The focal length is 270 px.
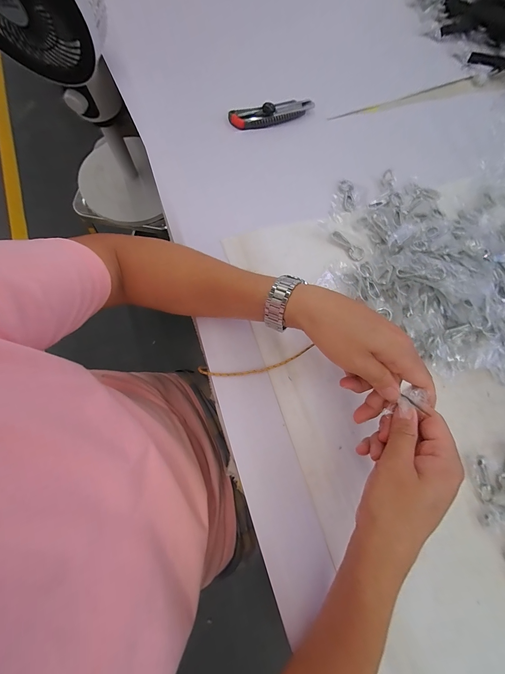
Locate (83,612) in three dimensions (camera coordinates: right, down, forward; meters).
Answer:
(-0.114, 0.187, 0.184)

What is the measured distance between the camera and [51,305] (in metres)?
0.237

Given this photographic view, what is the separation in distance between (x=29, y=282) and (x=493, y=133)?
25.27 inches

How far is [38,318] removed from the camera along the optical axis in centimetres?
22.6

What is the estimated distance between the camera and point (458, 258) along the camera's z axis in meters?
0.368

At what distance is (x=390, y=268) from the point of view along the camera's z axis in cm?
38.1

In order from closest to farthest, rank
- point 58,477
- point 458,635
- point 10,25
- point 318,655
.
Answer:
point 58,477 → point 318,655 → point 458,635 → point 10,25

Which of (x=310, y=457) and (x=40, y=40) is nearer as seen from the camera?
(x=310, y=457)

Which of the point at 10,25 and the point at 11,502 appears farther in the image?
the point at 10,25

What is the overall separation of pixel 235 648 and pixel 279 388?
1.097 metres

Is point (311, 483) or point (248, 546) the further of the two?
point (248, 546)

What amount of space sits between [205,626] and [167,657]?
1.052 metres

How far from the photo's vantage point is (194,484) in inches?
13.07

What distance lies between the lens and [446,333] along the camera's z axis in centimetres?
35.1

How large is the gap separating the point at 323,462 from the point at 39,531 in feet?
0.880

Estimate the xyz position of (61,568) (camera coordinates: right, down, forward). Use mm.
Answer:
(-128, 155, 182)

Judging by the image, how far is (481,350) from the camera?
13.33 inches

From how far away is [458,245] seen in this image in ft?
1.240

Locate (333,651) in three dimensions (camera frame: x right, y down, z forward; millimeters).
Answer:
(67, 259, 224)

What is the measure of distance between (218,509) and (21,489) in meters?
0.310

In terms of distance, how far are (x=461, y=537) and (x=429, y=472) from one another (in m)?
0.183

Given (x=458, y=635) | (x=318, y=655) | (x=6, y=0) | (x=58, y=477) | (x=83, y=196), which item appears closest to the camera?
(x=58, y=477)

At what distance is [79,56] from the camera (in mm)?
433
